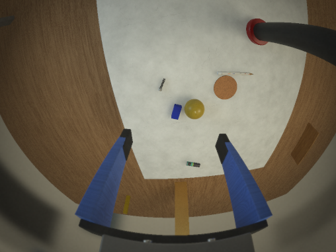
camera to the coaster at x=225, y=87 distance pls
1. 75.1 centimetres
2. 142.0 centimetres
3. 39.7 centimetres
3
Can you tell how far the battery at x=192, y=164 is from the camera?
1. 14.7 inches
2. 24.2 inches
2
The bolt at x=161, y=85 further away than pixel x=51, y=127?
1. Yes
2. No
2
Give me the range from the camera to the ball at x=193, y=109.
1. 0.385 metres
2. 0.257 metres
1
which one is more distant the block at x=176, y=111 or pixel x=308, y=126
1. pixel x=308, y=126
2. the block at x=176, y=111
1
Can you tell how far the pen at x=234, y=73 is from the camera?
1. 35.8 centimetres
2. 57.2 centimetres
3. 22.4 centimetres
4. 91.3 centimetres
1
